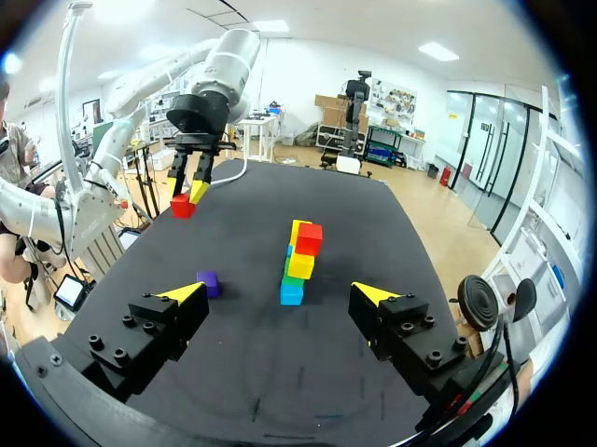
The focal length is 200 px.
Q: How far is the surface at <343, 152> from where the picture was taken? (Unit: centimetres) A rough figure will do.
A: 259 cm
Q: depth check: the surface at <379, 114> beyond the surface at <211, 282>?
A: Yes
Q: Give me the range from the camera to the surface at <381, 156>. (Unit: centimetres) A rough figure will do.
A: 375 cm
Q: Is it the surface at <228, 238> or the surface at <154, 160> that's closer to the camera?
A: The surface at <228, 238>
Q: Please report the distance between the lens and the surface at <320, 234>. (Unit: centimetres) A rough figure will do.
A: 24 cm
